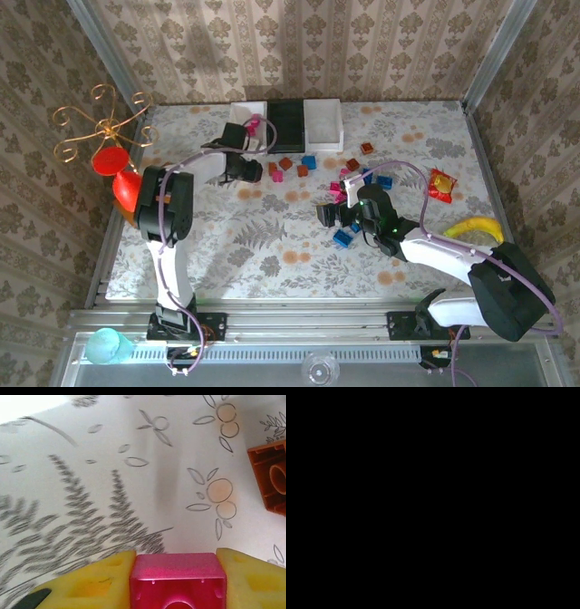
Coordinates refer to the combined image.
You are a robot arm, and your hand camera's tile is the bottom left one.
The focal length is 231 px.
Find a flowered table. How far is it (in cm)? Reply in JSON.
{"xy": [101, 484], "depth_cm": 10.4}
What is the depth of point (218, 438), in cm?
10.9
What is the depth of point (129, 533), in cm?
10.6
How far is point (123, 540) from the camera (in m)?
0.105
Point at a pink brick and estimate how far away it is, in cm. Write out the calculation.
Pixel: (177, 574)
Edge pixels: (129, 586), (226, 586)
Span in the image = 226 - 129 = 97 px
Real span ≈ 3.1 cm
Distance from the camera = focal length * real span / span in the image = 231 * 3.1 / 97 = 7.4 cm
